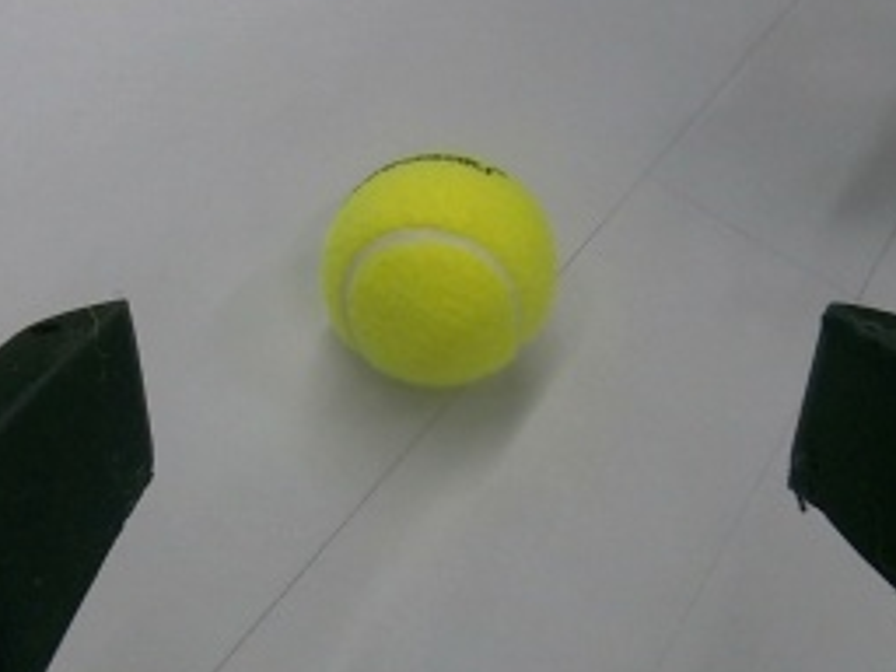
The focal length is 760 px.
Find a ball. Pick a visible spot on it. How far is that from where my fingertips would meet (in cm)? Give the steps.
Where the fingertips would meet: pixel (457, 373), depth ≈ 10.8 cm
Ball: pixel (439, 267), depth ≈ 19.2 cm
Ahead = object depth - fingertip depth = 19.2 - 10.8 = 8.4 cm
Right of the fingertips ≈ -0.1 cm
Down from the fingertips ≈ -3.0 cm
Total distance = √(ahead² + right² + down²) = √(8.4² + (-0.1)² + (-3.0)²) = 8.9 cm
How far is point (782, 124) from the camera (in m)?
0.330
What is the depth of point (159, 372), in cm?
23.1
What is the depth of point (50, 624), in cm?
7.7
